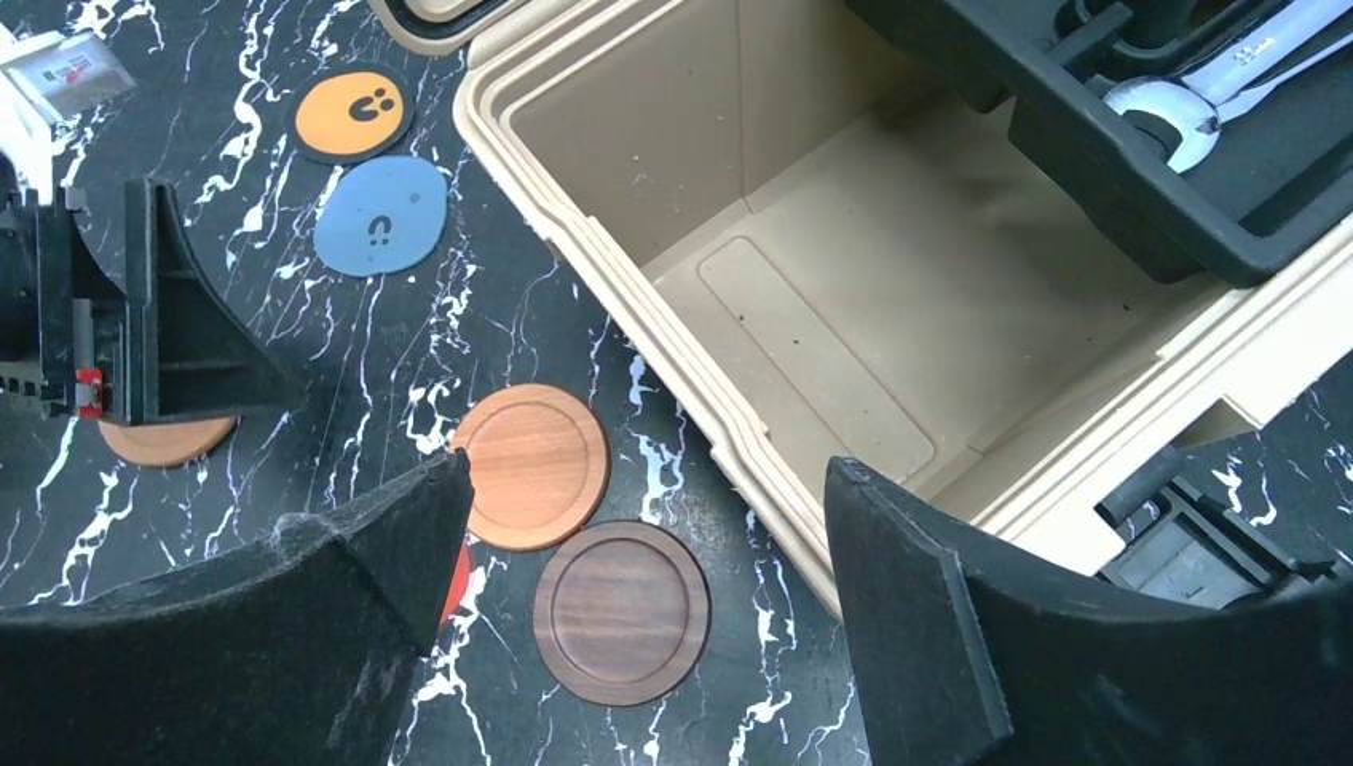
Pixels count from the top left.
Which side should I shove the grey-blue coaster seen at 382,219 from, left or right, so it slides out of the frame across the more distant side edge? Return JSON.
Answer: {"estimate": "left"}
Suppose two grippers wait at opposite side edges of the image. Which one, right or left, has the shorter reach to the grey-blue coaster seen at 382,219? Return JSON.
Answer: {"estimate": "left"}
